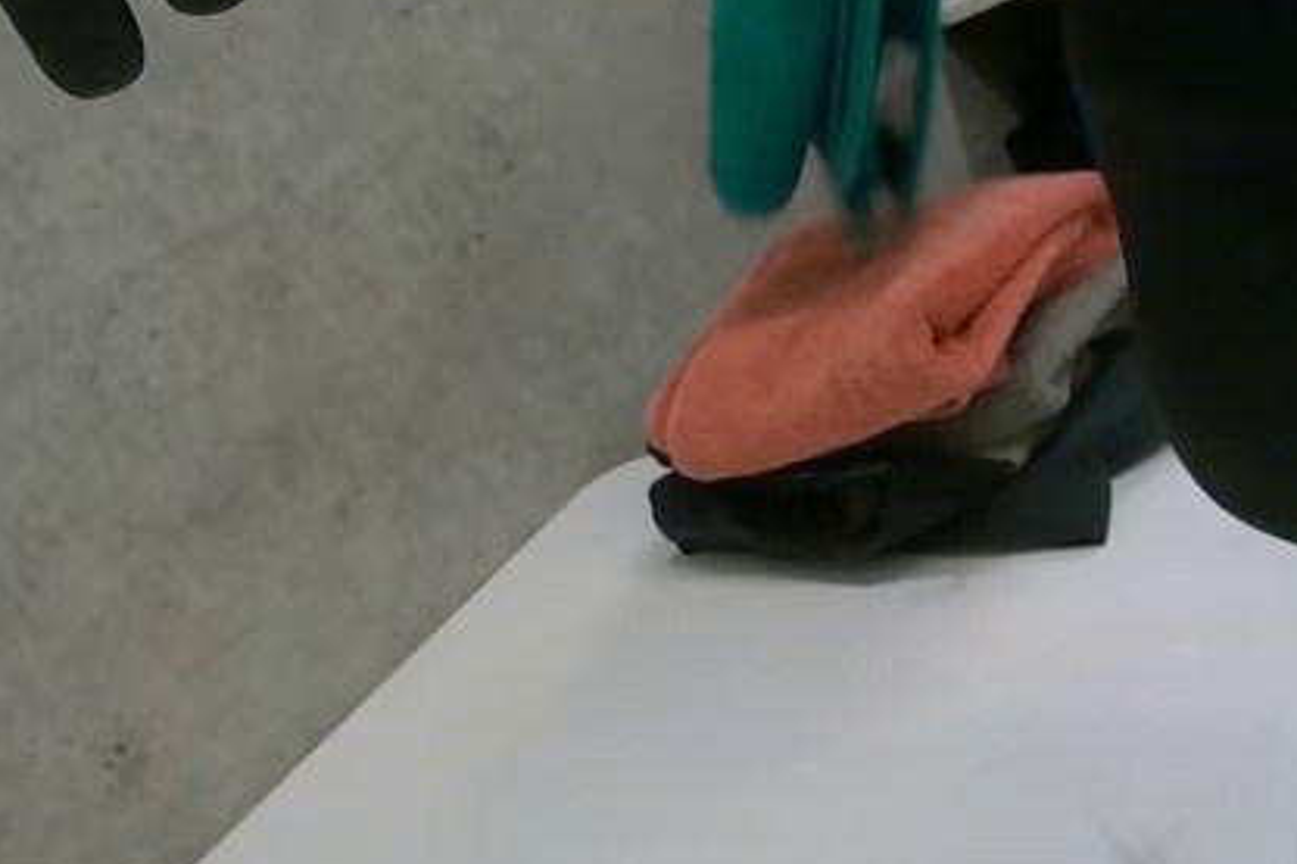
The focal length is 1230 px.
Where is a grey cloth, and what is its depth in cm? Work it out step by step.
Location: (1014, 413)
Edge pixels: (1011, 341), (1068, 398)
Span in the image = sqrt((1068 - 1011)^2 + (398 - 341)^2) = 81 px
True span ≈ 3.8 cm
Distance from the camera = focal length * true span / span in the image = 1230 * 3.8 / 81 = 57.7 cm
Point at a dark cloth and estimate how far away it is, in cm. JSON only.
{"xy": [883, 497], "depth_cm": 57.2}
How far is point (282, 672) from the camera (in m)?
0.738
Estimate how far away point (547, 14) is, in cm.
105.9
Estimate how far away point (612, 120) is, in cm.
109.4
